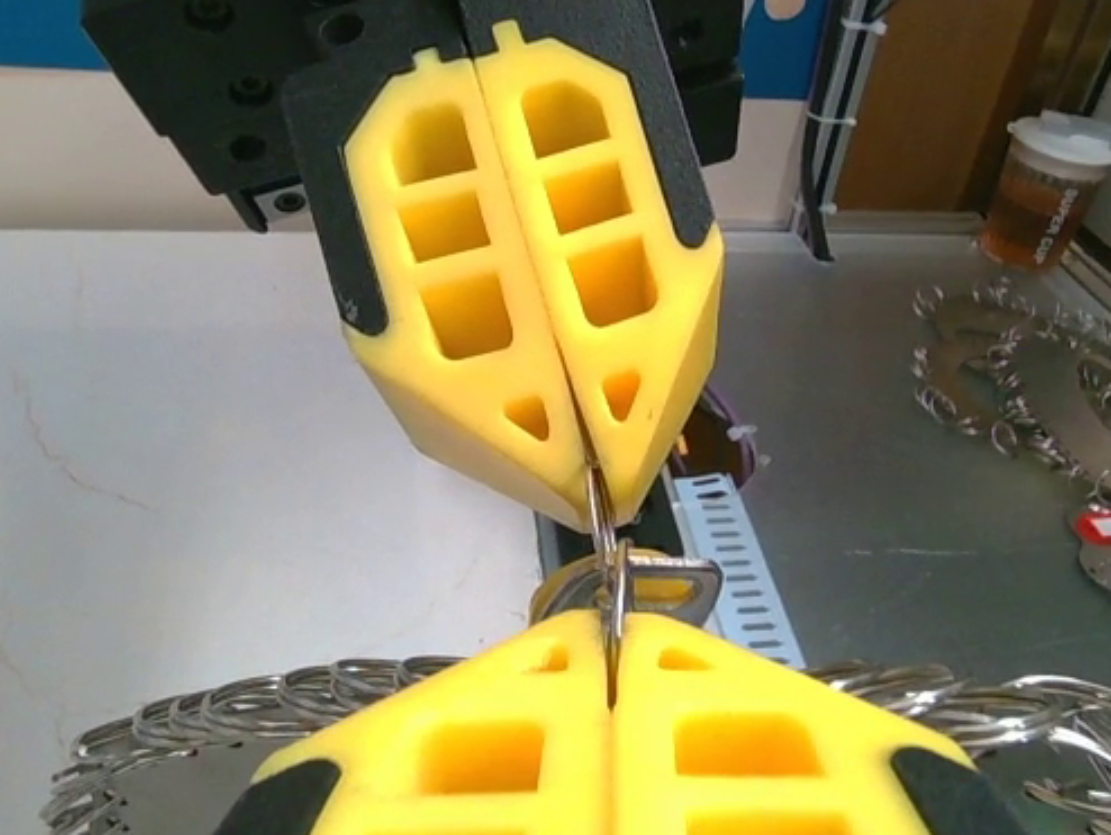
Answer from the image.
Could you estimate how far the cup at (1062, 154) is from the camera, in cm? 77.0 cm, roughly.
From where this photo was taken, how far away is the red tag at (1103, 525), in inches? Roughly 22.0 in from the viewpoint.
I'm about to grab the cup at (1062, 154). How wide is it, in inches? Something like 3.2 in.
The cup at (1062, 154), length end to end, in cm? It measures roughly 14.1 cm.
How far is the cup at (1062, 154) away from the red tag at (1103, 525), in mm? Somewhere around 359 mm.
